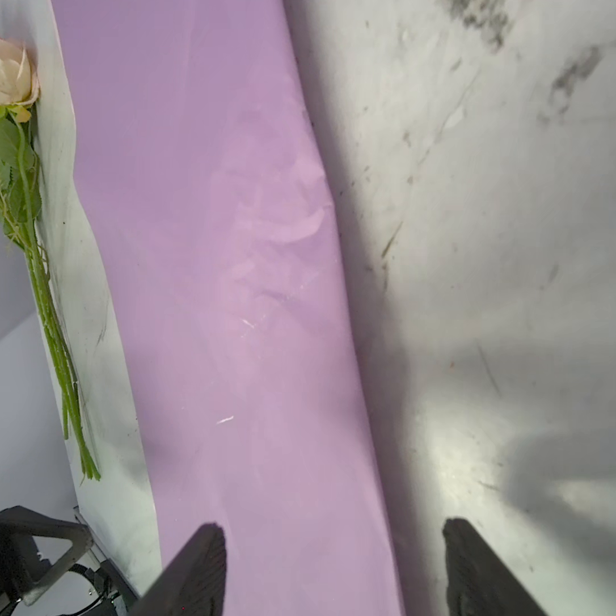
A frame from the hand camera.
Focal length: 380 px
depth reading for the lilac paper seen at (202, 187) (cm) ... 17
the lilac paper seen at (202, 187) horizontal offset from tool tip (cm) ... 5 left
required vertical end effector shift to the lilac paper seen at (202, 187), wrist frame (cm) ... 6 up
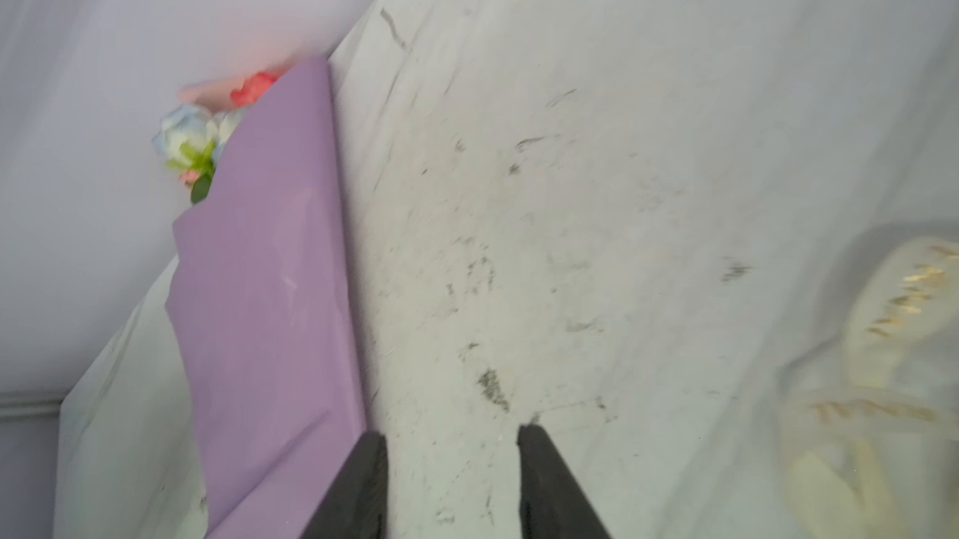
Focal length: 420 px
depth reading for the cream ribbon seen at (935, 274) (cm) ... 17
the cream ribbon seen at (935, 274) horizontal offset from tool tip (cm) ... 21 right
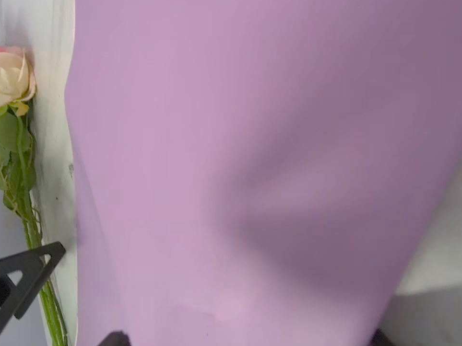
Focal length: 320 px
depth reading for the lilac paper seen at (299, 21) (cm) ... 9
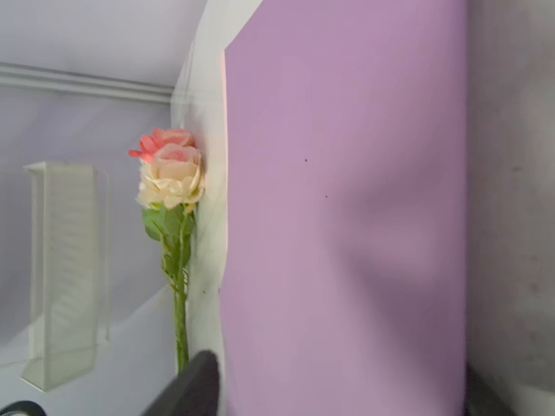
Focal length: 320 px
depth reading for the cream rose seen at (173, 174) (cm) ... 37
